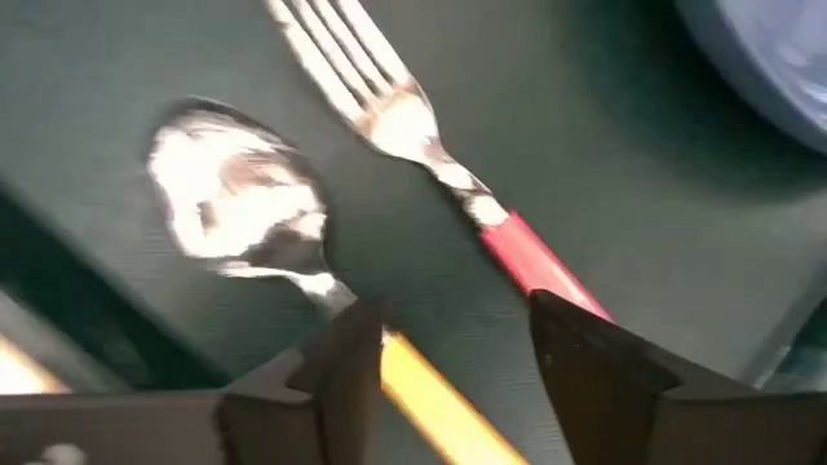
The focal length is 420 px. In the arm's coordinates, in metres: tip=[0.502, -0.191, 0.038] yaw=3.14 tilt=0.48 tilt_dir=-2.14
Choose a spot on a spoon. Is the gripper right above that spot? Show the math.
Spoon: pixel (234, 178)
Spot straight below the gripper: (418, 296)
Gap right in the image ≈ -0.060 m
Gap up in the image ≈ 0.039 m
Image right, in the arm's axes = (cos(yaw), sin(yaw)) = (cos(3.14), sin(3.14)) = (-1.000, 0.002)
Image up, in the arm's axes = (-sin(yaw), cos(yaw)) = (-0.002, -1.000)
Move = gap right × image right + gap up × image up = -0.060 × (-1.000, 0.002) + 0.039 × (-0.002, -1.000) = (0.060, -0.039) m
New position = tip + move = (0.502, -0.191) + (0.060, -0.039) = (0.562, -0.230) m
Distance to move = √(0.060² + (-0.039)²) = 0.072 m
Lined up (within 0.02 m)? 0.072 ≥ 0.02, so no
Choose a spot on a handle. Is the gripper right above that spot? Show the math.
Handle: pixel (455, 428)
Spot straight below the gripper: (418, 296)
Gap right in the image ≈ 0.011 m
Gap up in the image ≈ -0.044 m
Image right, in the arm's axes = (cos(yaw), sin(yaw)) = (cos(3.14), sin(3.14)) = (-1.000, 0.002)
Image up, in the arm's axes = (-sin(yaw), cos(yaw)) = (-0.002, -1.000)
Move = gap right × image right + gap up × image up = 0.011 × (-1.000, 0.002) + (-0.044) × (-0.002, -1.000) = (-0.011, 0.044) m
New position = tip + move = (0.502, -0.191) + (-0.011, 0.044) = (0.491, -0.147) m
Distance to move = √((-0.011)² + 0.044²) = 0.045 m
Lined up (within 0.02 m)? 0.045 ≥ 0.02, so no
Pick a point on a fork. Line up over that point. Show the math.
Fork: pixel (349, 58)
Spot straight below the gripper: (418, 296)
Gap right in the image ≈ -0.024 m
Gap up in the image ≈ 0.081 m
Image right, in the arm's axes = (cos(yaw), sin(yaw)) = (cos(3.14), sin(3.14)) = (-1.000, 0.002)
Image up, in the arm's axes = (-sin(yaw), cos(yaw)) = (-0.002, -1.000)
Move = gap right × image right + gap up × image up = -0.024 × (-1.000, 0.002) + 0.081 × (-0.002, -1.000) = (0.024, -0.081) m
New position = tip + move = (0.502, -0.191) + (0.024, -0.081) = (0.526, -0.272) m
Distance to move = √(0.024² + (-0.081)²) = 0.084 m
Already lined up (within 0.02 m)? 0.084 ≥ 0.02, so no
